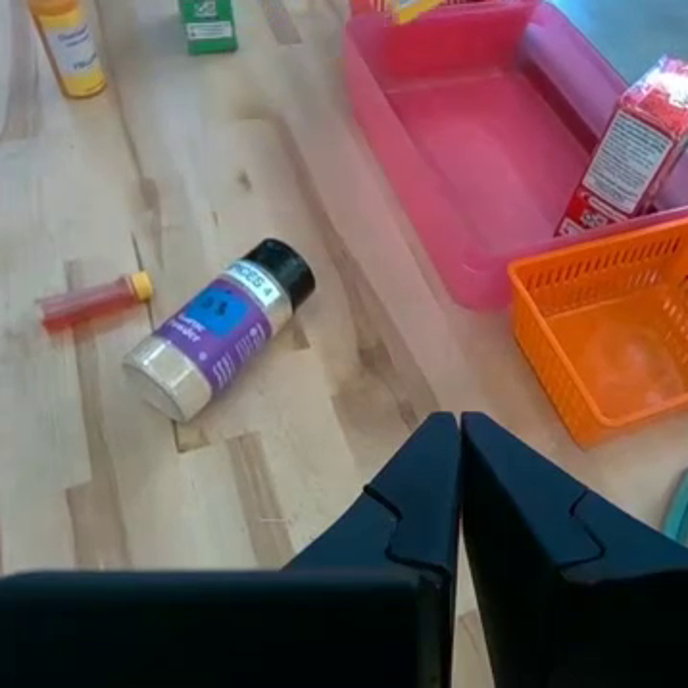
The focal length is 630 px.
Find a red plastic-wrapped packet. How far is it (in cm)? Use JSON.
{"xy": [665, 104], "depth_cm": 35.0}
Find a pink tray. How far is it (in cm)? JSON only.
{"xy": [485, 89], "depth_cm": 55.2}
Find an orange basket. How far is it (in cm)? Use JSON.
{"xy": [652, 321], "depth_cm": 42.3}
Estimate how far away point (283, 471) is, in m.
0.337
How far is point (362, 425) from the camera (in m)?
0.357
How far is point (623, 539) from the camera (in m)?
0.062
